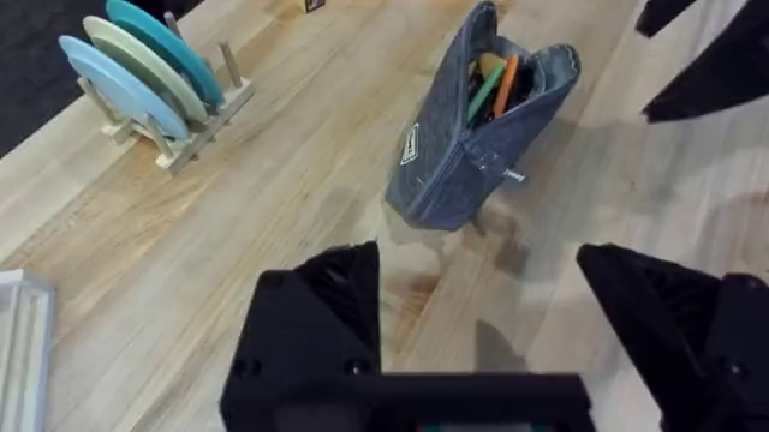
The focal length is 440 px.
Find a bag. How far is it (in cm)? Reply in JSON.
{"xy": [458, 157], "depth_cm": 34.3}
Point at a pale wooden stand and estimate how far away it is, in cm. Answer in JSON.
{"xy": [124, 130], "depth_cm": 41.9}
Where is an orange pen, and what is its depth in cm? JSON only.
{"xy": [508, 78], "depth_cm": 43.5}
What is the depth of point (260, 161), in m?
0.426
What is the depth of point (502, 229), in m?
0.409
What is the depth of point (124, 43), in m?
0.331
